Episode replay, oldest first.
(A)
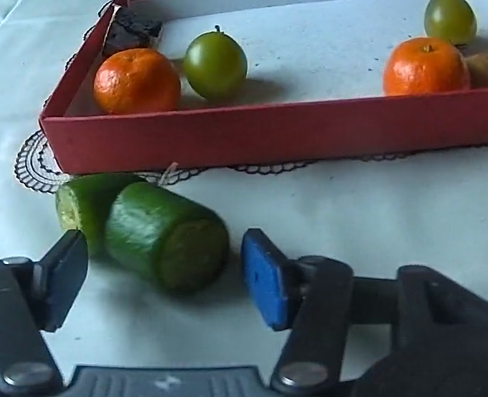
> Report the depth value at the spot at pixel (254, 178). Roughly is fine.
21 centimetres
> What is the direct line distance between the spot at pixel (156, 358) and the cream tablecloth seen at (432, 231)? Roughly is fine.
11 centimetres
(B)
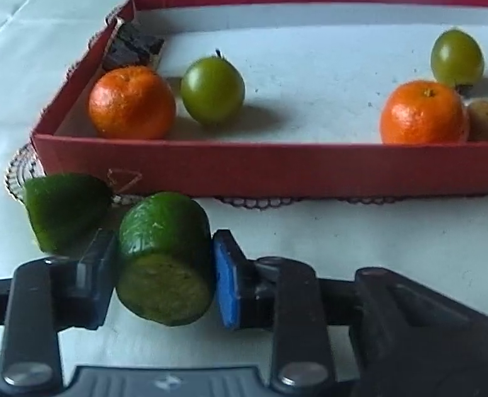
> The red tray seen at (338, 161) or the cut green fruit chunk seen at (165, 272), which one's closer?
the cut green fruit chunk
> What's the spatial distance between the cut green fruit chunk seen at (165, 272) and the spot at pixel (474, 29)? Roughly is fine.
31 centimetres
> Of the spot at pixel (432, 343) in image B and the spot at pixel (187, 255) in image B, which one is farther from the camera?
the spot at pixel (187, 255) in image B
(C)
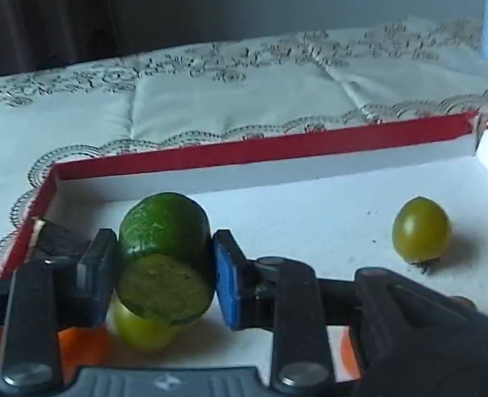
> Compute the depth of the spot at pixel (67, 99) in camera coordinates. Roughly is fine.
47 centimetres
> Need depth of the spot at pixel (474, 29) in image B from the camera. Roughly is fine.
32 centimetres
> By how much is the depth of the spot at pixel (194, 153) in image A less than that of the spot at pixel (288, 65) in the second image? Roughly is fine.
9 centimetres
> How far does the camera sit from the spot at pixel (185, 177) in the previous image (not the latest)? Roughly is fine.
20 centimetres
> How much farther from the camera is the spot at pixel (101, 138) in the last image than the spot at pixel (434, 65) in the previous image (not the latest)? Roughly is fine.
14 centimetres
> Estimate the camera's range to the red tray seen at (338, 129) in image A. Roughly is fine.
19 centimetres
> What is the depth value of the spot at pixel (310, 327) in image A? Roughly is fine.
8 centimetres
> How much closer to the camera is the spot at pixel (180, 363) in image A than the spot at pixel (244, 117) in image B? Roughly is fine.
11 centimetres
